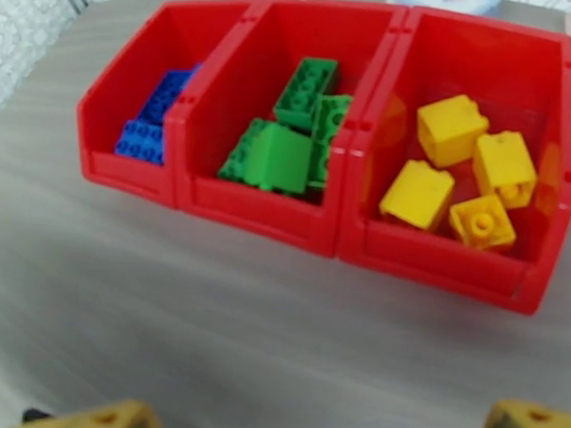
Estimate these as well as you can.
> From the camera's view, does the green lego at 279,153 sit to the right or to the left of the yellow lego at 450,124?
left
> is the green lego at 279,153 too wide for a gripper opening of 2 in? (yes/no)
no
